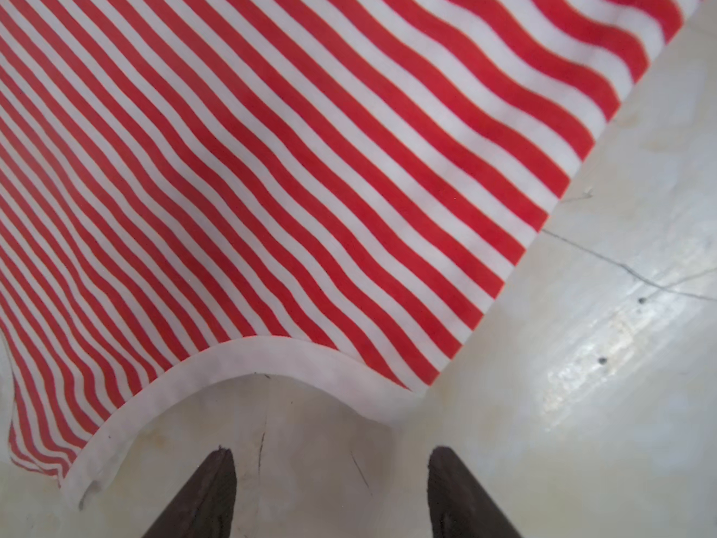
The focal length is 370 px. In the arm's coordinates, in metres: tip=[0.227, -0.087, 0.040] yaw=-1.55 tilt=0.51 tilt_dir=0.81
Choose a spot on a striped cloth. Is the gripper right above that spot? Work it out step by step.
Striped cloth: pixel (196, 152)
Going straight down, the gripper lands at: (357, 415)
Gap right in the image ≈ -0.061 m
Gap up in the image ≈ 0.085 m
Image right, in the arm's axes = (cos(yaw), sin(yaw)) = (cos(-1.55), sin(-1.55)) = (0.021, -1.000)
Image up, in the arm's axes = (-sin(yaw), cos(yaw)) = (1.000, 0.021)
Move = gap right * image right + gap up * image up = -0.061 * (0.021, -1.000) + 0.085 * (1.000, 0.021) = (0.084, 0.063) m
New position = tip + move = (0.227, -0.087) + (0.084, 0.063) = (0.311, -0.024) m
Distance to move = sqrt(0.084^2 + 0.063^2) = 0.105 m
Lined up (within 0.02 m)? 0.105 >= 0.02, so no
